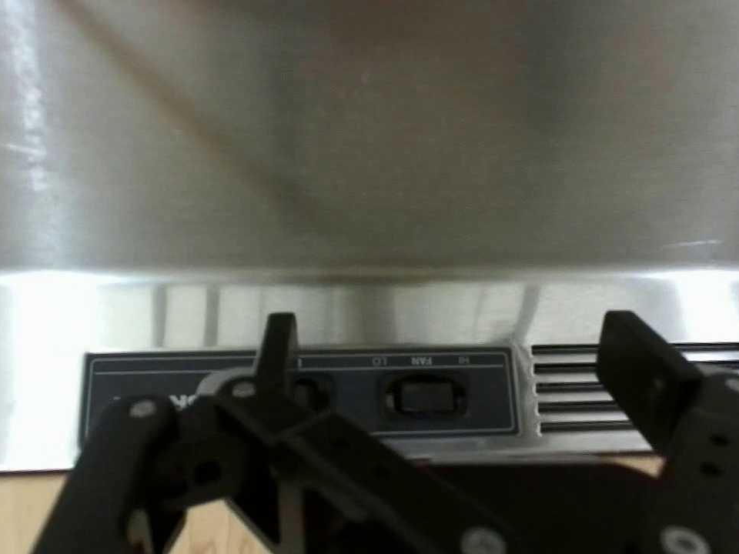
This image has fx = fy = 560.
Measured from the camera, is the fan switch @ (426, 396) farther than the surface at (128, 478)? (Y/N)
Y.
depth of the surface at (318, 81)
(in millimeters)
In camera coordinates, the surface at (318, 81) has a depth of 129 millimeters.
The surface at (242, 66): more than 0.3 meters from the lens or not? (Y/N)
N.
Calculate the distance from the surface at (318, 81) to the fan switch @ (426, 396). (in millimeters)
The segment joining the surface at (318, 81) and the fan switch @ (426, 396) has a length of 108 millimeters.
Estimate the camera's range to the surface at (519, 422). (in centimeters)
The surface at (519, 422) sits 19.4 centimeters from the camera.
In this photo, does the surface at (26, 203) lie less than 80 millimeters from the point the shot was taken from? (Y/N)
N.
